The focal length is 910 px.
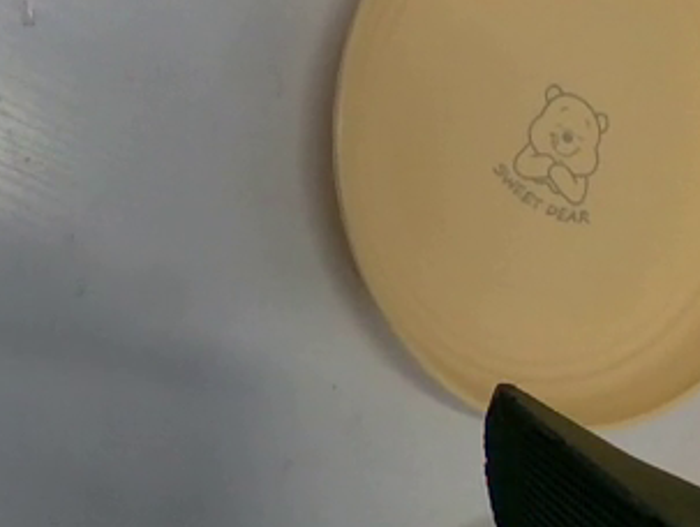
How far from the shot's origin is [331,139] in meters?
0.296

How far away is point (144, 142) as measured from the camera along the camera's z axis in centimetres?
26.9

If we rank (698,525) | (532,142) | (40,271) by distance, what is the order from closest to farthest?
(698,525) → (40,271) → (532,142)

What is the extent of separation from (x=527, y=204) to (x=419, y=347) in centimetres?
6.9

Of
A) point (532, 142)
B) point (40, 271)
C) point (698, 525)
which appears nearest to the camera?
point (698, 525)

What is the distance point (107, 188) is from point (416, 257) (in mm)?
106

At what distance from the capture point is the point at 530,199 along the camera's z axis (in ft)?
1.080

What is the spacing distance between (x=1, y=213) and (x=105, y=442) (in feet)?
0.249

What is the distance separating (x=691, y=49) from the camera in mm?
355

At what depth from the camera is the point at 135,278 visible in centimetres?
27.1

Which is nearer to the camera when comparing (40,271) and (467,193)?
(40,271)

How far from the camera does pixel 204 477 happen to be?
11.19 inches

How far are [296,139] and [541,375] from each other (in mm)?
125

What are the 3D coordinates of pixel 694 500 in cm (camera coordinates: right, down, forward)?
(3.6, 2.5, 9.9)

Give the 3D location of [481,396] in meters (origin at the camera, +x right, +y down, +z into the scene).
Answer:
(0.044, 0.045, 0.312)

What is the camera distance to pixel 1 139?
252 millimetres

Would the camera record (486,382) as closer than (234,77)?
No

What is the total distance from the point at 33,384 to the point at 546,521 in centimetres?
18.4

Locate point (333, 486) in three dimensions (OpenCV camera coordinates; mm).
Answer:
(-6, 75, 304)

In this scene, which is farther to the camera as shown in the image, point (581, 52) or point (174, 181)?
point (581, 52)

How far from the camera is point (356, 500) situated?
308 mm

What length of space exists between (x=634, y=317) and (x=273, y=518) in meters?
0.156

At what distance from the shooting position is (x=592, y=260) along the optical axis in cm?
34.2
